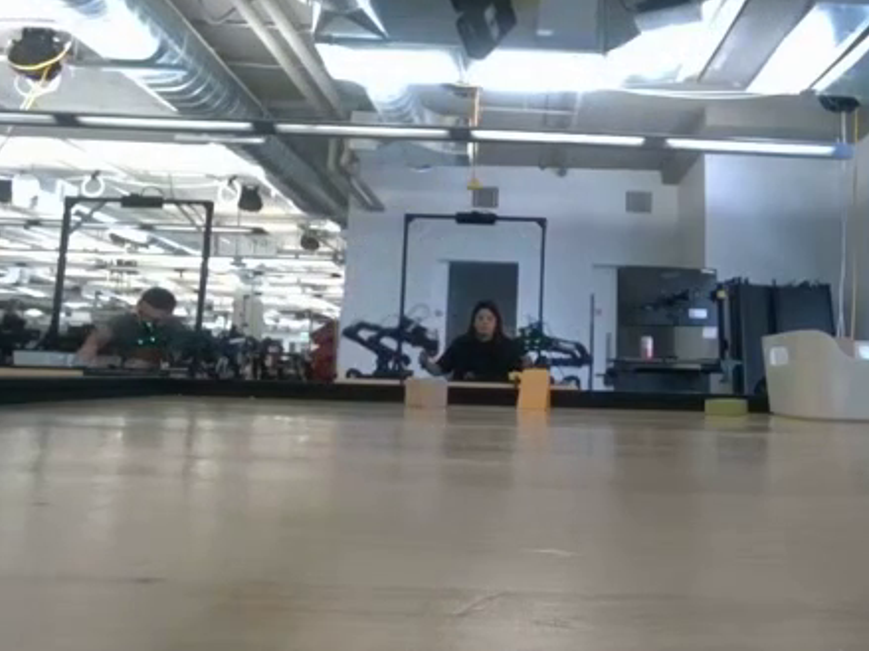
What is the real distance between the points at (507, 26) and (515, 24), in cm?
0.8
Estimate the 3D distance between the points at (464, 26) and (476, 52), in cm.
2.3
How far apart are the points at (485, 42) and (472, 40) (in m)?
0.031
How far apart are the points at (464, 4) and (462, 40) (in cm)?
2.9
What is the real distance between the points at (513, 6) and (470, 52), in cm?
5.7
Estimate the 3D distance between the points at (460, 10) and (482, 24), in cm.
2.2
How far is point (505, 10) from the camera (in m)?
0.558
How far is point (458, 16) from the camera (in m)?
0.526
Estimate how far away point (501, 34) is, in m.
0.550
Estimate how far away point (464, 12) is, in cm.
52.7
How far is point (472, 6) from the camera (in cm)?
49.5
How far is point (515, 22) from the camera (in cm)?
55.9
